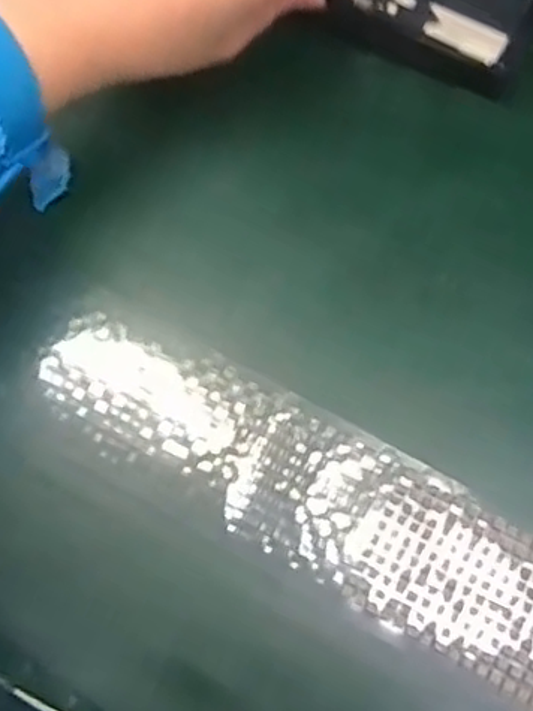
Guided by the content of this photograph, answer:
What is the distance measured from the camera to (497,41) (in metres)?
0.39

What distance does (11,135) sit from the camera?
0.36 m

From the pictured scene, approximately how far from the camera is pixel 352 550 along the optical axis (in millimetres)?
357

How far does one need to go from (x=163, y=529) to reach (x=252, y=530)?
1.45 inches

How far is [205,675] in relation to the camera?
0.35 metres

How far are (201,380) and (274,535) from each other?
0.07 metres

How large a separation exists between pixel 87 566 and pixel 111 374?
3.22 inches

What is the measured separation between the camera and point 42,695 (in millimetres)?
355

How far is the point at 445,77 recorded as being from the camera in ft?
1.31

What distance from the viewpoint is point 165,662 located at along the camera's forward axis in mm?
351

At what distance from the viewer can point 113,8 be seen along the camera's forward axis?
0.35m

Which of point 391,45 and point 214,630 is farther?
point 391,45

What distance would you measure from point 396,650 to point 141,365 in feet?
0.53

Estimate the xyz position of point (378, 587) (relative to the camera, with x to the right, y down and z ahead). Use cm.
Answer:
(4.5, 9.4, 35.1)

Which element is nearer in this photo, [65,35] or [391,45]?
[65,35]

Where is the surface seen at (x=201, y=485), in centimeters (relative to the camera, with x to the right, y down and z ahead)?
(-2.7, 5.5, 36.8)

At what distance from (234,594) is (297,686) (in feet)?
0.14

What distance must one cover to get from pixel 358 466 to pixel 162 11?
0.21m

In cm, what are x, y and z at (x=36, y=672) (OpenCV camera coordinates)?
(-9.2, 12.8, 35.8)

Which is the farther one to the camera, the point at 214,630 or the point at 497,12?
the point at 497,12

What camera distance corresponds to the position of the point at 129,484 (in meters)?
0.37
